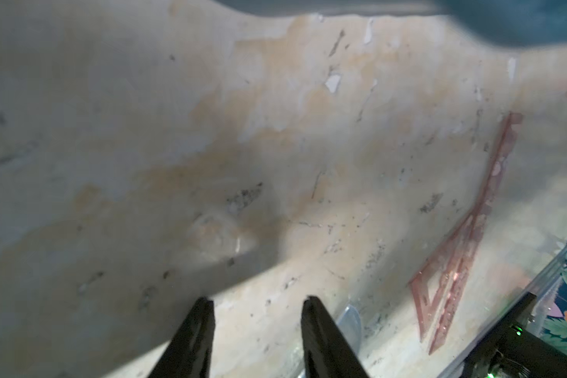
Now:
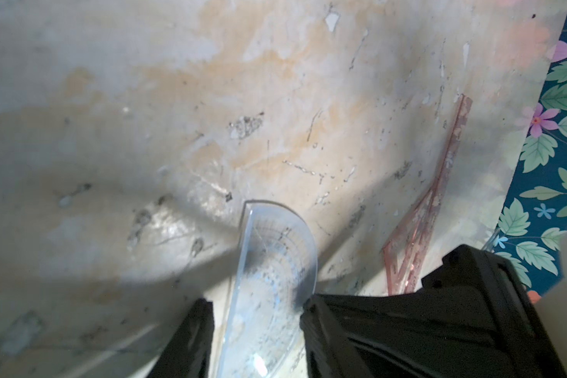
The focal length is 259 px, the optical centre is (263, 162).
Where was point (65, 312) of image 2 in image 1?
[89, 371]
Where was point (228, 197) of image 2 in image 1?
[230, 262]
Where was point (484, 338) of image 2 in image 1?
moved
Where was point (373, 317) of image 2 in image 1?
moved
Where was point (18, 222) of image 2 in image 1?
[47, 309]
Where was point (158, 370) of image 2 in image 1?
on the gripper
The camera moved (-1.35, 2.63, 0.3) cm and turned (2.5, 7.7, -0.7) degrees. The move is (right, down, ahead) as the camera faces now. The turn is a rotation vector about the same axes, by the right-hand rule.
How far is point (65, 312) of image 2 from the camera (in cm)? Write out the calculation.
Match in image 1: (89, 371)
Lens distortion: small, but non-square pixels can throw off triangulation
Depth ~ 6.4 cm
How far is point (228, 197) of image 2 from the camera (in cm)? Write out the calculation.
Match in image 1: (230, 262)
Lens distortion: small, but non-square pixels can throw off triangulation
Depth ~ 8.6 cm
